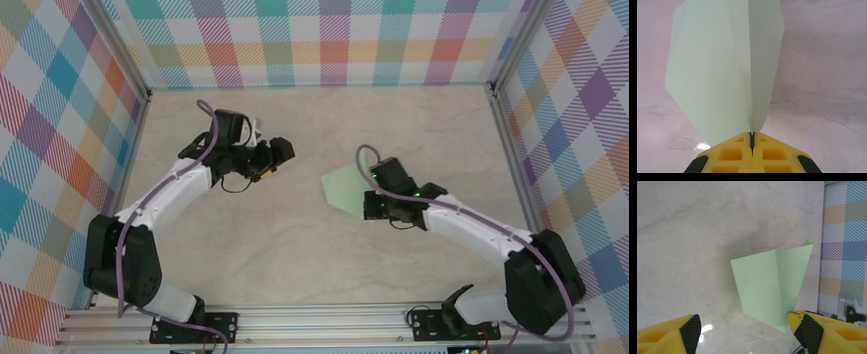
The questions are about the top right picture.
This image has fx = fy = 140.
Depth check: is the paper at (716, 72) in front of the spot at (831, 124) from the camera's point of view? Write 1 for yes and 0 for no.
0
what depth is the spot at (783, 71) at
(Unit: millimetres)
Roughly 167 millimetres.
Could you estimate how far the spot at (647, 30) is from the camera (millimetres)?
Roughly 217 millimetres.
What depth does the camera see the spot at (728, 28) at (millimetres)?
Roughly 180 millimetres.
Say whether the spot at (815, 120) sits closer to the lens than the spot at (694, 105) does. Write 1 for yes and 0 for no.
1
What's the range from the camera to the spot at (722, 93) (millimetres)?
Roughly 177 millimetres.
